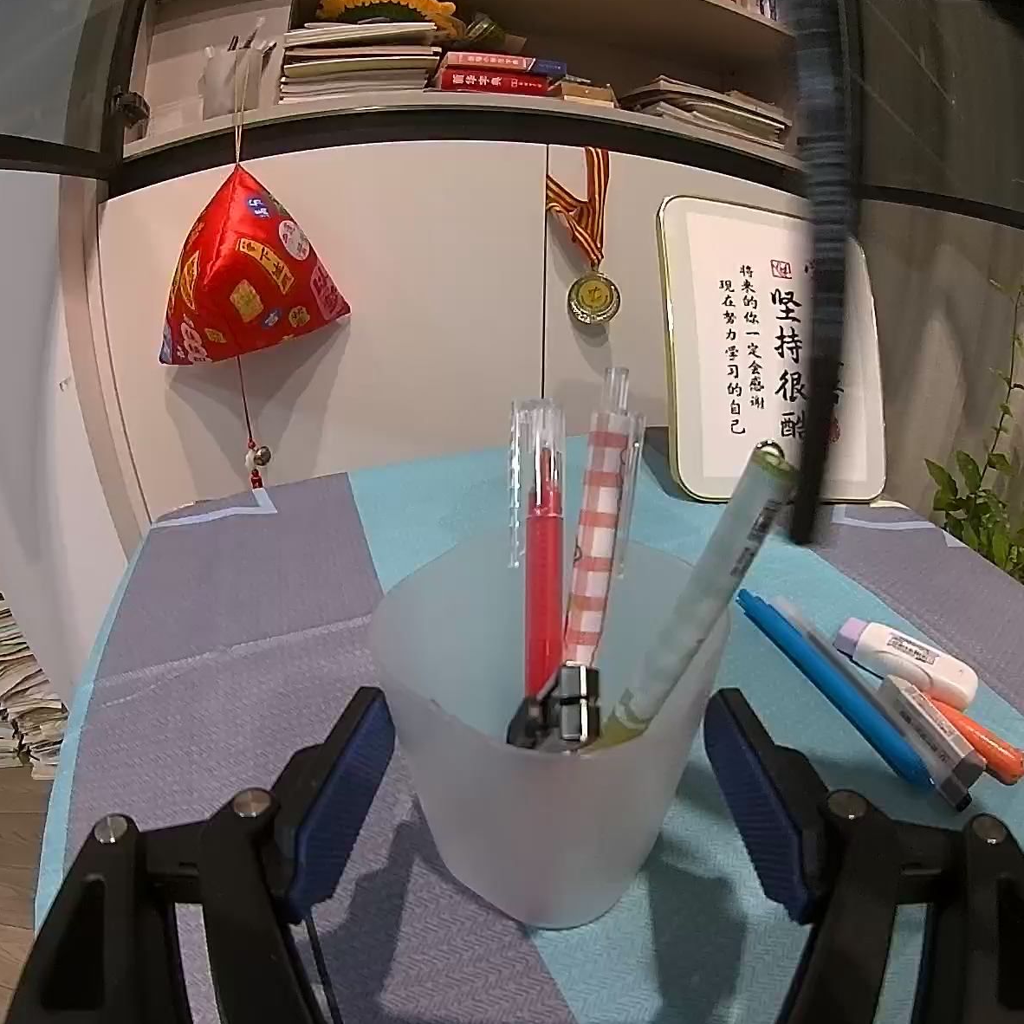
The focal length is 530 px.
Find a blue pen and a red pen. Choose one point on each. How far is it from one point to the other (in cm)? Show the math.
Blue pen: at (810, 652), depth ≈ 22.5 cm
Red pen: at (541, 441), depth ≈ 13.4 cm
Gap across the image ≈ 14.3 cm
Depth gap = 22.5 − 13.4 = 9.1 cm
Distance = √(gap across the image² + depth gap²) = √(14.3² + 9.1²) = 16.9 cm
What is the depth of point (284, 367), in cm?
50.2
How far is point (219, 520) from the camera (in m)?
0.330
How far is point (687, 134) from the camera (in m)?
0.527
